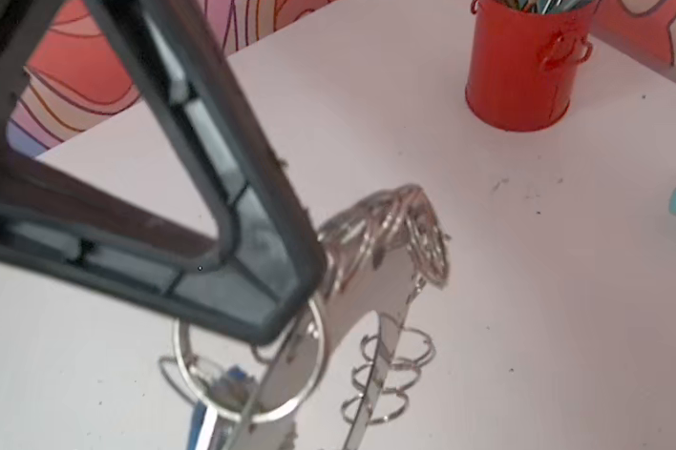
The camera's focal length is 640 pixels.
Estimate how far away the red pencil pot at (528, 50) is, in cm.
51.2
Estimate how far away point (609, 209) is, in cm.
51.3
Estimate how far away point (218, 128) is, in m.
0.084
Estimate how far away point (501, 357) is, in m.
0.451
